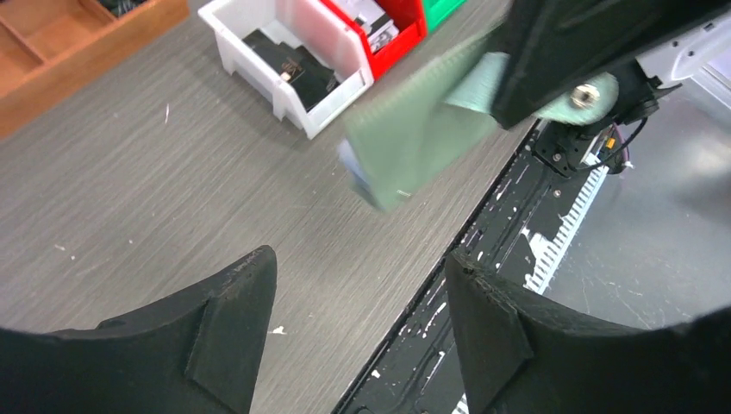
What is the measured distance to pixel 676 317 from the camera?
51.8cm

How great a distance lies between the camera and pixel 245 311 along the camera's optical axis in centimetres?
10.9

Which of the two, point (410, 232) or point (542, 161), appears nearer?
point (410, 232)

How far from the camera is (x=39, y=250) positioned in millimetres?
383

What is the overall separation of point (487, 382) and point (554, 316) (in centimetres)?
3.0

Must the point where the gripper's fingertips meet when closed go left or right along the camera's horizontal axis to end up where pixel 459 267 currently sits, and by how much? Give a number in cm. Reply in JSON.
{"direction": "right", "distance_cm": 3.4}

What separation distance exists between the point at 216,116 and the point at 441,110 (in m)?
0.39

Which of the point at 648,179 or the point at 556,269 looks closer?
the point at 556,269

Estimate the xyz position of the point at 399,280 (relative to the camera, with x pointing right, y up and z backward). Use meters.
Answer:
(0.042, -0.087, -0.453)

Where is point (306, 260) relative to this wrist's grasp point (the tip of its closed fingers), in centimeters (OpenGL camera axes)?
(-6.6, -4.1, -28.8)

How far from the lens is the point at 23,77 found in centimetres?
38.3

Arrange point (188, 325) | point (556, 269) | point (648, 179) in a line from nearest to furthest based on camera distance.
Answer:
point (188, 325)
point (556, 269)
point (648, 179)

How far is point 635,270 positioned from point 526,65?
536 mm

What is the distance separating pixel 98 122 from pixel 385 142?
1.424 feet

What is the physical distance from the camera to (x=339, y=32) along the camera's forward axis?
45.0 centimetres

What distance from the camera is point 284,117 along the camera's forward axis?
0.48 m

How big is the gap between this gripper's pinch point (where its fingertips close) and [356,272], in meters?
0.30

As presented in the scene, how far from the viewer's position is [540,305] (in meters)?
0.09

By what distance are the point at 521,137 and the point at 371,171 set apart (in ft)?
1.54

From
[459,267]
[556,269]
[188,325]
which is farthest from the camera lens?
[556,269]

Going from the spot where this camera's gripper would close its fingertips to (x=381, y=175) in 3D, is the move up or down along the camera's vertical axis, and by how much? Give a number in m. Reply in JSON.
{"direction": "up", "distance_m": 0.032}

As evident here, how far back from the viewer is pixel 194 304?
86 mm

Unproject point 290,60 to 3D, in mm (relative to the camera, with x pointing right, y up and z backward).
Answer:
(-95, 189, -473)

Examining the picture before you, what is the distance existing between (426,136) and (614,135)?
0.58 meters

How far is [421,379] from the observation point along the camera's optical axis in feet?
1.40

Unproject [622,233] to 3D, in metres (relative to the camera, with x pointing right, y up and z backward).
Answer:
(0.377, -0.035, -0.540)
